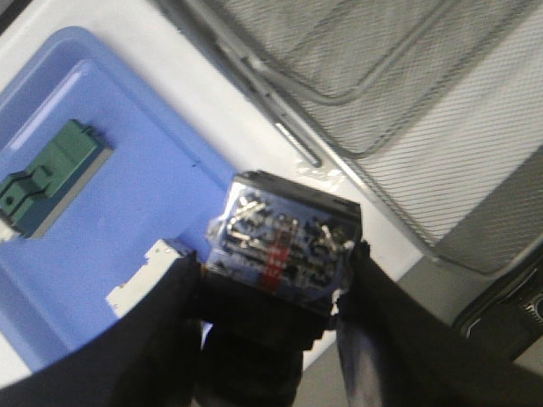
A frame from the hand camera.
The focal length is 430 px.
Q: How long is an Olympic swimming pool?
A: An Olympic swimming pool is 50 metres long.
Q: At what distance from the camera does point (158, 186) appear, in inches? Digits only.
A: 16.8
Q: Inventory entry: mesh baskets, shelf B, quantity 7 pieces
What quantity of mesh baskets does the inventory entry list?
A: The entry lists 7 pieces.
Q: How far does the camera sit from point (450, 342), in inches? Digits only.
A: 3.0
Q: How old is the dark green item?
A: Can't tell its age from a photo.
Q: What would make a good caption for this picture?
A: A dark gripper reaches over a work surface with a blue tray and mesh baskets.
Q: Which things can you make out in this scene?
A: I can see a blue tray, a dark green block-like item, a whitish item, grey mesh baskets and a black gripper with a shiny dark object with a red mark at its tip.
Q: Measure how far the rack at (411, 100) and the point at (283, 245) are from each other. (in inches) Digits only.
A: 12.7
